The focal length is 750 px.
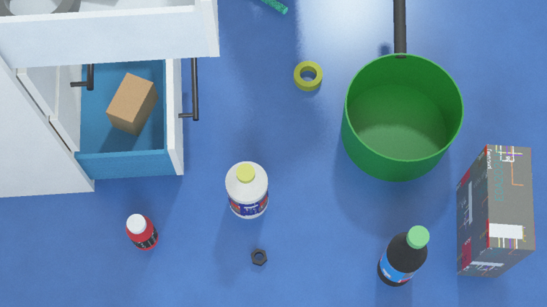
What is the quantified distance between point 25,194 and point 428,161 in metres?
0.70

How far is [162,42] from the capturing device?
0.89 meters

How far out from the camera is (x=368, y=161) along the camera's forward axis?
4.206 ft

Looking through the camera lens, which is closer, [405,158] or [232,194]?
[232,194]

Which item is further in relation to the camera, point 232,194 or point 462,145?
point 462,145

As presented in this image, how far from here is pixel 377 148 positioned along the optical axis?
135.2 centimetres

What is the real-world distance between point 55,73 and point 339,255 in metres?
0.56

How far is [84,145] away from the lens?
1.34 metres

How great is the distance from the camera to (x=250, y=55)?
142.4 centimetres

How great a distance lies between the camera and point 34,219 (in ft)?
4.30

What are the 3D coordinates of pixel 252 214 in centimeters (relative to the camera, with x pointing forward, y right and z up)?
(128.6, -3.7, -10.5)

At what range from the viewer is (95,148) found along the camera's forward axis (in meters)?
1.34

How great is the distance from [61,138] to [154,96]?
24.9 cm

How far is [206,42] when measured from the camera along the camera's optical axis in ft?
2.93

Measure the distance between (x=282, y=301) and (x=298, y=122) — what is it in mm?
330

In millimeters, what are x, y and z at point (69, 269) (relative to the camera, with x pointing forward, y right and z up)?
(1280, -349, -198)

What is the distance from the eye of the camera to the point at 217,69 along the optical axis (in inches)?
55.65

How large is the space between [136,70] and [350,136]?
42.5 centimetres

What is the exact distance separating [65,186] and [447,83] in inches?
26.93

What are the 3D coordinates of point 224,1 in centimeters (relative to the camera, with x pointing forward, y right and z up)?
(146.6, -9.7, 29.9)
